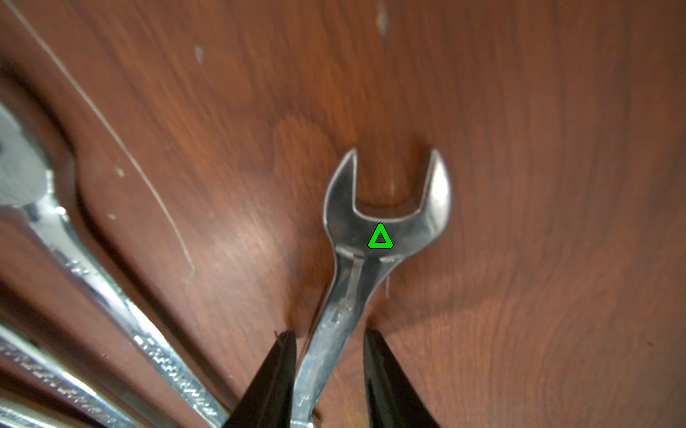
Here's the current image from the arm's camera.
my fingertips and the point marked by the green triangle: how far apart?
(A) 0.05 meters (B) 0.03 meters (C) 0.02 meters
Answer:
(A) 0.05 meters
